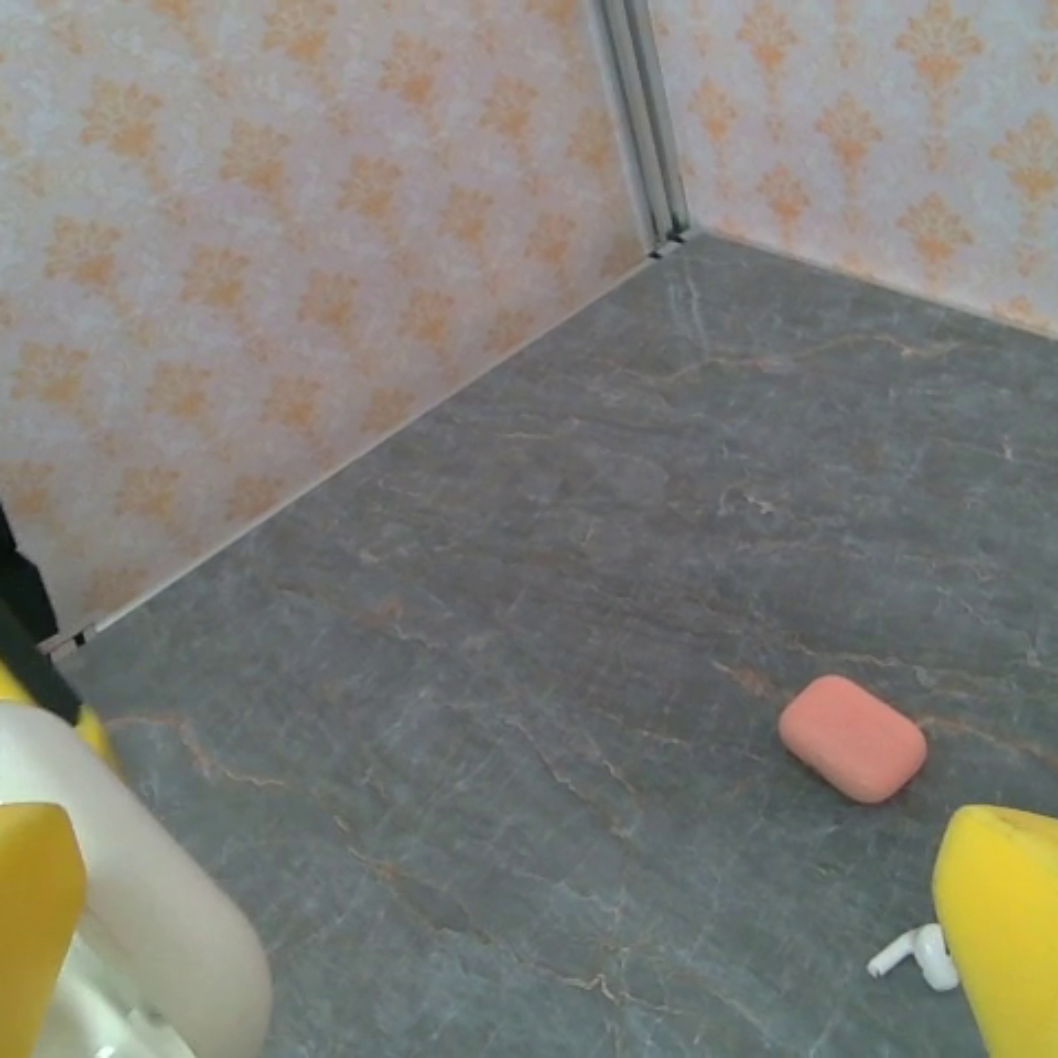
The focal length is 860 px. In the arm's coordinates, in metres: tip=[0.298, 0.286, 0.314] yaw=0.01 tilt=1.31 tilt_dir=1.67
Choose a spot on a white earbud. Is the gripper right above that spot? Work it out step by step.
White earbud: at (924, 942)
Spot straight below the gripper: below the picture
Gap right in the picture ≈ 0.072 m
Gap up in the picture ≈ 0.089 m
Picture right, in the arm's axes = (cos(yaw), sin(yaw)) = (cos(0.01), sin(0.01)) = (1.000, 0.010)
Picture up, in the arm's axes = (-sin(yaw), cos(yaw)) = (-0.010, 1.000)
Move = gap right × picture right + gap up × picture up = 0.072 × (1.000, 0.010) + 0.089 × (-0.010, 1.000) = (0.071, 0.090) m
Goal = tip + move = (0.298, 0.286) + (0.071, 0.090) = (0.369, 0.376) m
Distance to move = √(0.071² + 0.090²) = 0.115 m
Lined up (within 0.02 m)? 0.115 ≥ 0.02, so no
